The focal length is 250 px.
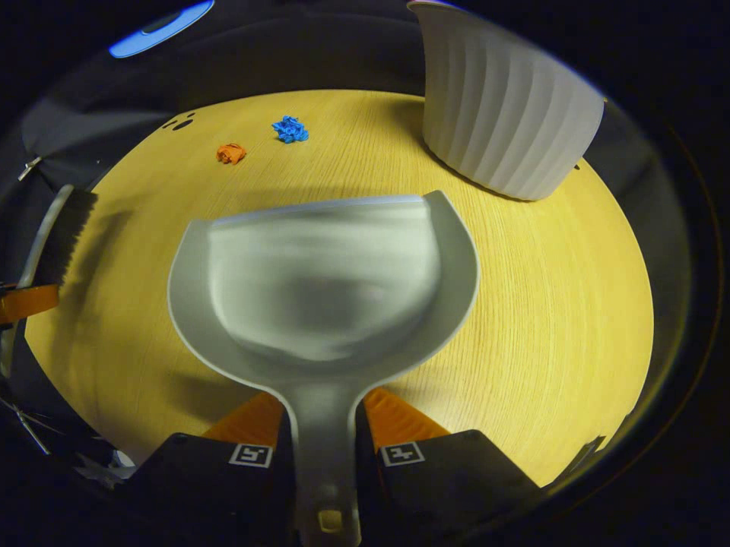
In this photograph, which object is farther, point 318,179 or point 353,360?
point 318,179

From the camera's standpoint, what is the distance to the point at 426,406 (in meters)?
0.126

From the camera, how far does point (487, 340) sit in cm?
14.6

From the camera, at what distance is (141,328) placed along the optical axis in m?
0.132

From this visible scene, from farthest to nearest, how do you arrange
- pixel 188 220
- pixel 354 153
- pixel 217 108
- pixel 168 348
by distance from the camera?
pixel 217 108, pixel 354 153, pixel 188 220, pixel 168 348

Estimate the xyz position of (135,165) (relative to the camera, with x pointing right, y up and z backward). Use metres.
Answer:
(-0.405, 0.239, -0.248)

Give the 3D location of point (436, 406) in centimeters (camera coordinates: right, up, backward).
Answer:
(4.9, -9.1, -12.6)

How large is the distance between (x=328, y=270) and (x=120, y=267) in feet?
0.750

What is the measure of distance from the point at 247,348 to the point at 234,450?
8.9 cm

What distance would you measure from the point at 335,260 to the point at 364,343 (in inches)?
2.50

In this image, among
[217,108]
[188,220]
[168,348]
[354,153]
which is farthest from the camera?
[217,108]

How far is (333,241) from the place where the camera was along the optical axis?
0.540 feet

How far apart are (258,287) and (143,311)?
11.7 cm

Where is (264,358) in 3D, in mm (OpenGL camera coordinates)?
(-61, -61, -133)

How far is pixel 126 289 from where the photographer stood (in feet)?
0.481

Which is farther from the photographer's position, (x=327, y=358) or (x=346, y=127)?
(x=346, y=127)

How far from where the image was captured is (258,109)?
12.19 inches

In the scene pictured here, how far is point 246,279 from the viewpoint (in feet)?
0.508

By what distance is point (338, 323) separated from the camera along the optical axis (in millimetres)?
147

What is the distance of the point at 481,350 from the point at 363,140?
26.8 centimetres

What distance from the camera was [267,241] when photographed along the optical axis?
16.3cm

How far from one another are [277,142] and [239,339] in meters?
0.260

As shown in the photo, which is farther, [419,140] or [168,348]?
[419,140]
